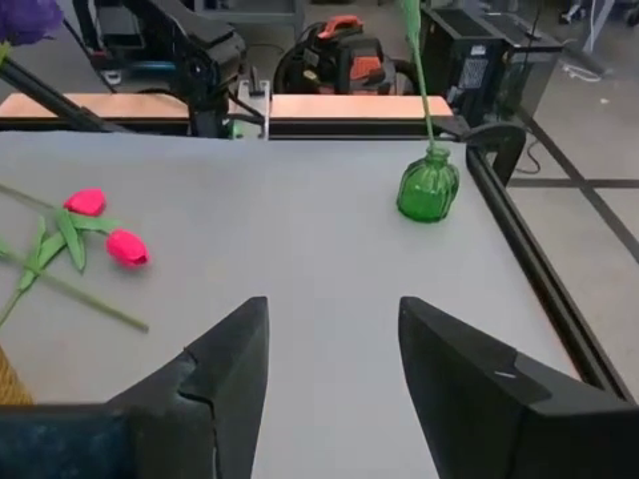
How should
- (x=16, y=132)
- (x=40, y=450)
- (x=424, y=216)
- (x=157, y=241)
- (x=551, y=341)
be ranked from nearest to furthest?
(x=40, y=450)
(x=551, y=341)
(x=157, y=241)
(x=424, y=216)
(x=16, y=132)

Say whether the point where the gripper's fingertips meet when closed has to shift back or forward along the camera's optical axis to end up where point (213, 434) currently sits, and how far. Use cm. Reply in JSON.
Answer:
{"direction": "back", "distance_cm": 4.9}

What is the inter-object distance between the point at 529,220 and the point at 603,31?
285.4 cm

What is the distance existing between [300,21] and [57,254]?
2.637 meters

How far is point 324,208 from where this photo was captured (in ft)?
1.714

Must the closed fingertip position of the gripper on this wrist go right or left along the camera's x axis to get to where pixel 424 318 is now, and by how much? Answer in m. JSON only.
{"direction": "right", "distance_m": 0.018}

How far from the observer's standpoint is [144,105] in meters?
0.665

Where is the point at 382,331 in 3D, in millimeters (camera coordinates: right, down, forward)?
(59, 87, 407)

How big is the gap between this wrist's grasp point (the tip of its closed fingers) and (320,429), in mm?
263

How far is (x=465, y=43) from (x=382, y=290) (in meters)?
1.851

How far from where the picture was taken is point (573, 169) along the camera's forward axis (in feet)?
7.216

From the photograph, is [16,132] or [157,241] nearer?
[157,241]

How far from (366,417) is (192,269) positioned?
0.224 metres

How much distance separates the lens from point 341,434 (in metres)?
0.336

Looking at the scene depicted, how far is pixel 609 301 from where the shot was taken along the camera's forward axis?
5.182ft

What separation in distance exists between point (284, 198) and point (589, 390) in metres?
0.476

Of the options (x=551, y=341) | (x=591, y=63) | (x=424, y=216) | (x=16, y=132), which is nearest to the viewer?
(x=551, y=341)

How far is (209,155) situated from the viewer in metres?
0.584

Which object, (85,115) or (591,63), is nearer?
(85,115)

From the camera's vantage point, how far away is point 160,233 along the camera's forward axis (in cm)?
47.2

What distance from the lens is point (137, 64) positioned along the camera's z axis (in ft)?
8.114

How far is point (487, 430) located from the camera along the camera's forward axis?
0.221 feet

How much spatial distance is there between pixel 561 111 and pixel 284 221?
2.738 metres

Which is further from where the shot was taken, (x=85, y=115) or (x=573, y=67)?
(x=573, y=67)

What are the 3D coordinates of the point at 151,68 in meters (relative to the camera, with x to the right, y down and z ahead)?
(-1.000, -1.014, 2.487)

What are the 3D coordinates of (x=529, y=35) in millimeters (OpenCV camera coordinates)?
(957, -936, 2015)

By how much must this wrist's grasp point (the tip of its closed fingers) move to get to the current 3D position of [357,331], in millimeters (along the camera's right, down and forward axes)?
(31, 68, 296)
